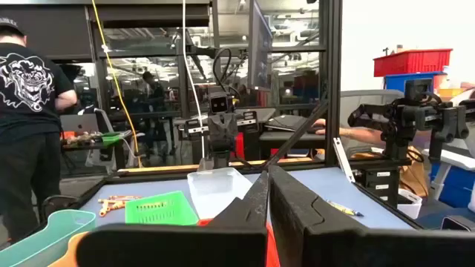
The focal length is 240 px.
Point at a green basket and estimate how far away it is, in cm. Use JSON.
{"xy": [165, 208], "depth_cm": 49.4}
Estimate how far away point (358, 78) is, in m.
3.218
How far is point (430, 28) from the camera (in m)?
2.952
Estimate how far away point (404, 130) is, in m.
0.757
